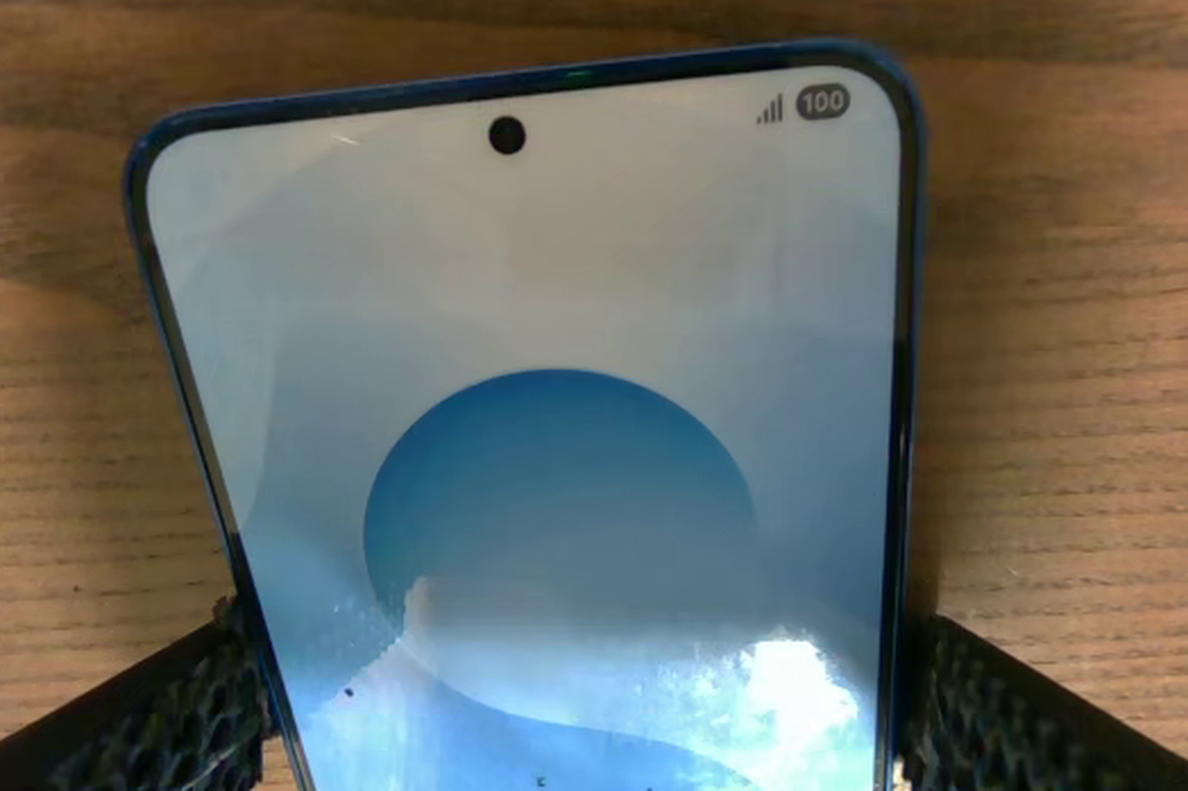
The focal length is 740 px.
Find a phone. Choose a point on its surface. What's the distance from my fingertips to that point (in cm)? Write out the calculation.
Where the fingertips would meet: at (584, 658), depth ≈ 9.5 cm
Phone: at (536, 284), depth ≈ 7.2 cm
Ahead = object depth - fingertip depth = 7.2 - 9.5 = -2.3 cm
Right of the fingertips ≈ -0.4 cm
Down from the fingertips ≈ -4.5 cm
Distance = √(ahead² + right² + down²) = √((-2.3)² + (-0.4)² + (-4.5)²) = 5.1 cm
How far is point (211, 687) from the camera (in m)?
0.08
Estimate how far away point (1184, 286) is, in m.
0.08
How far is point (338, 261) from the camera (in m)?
0.07
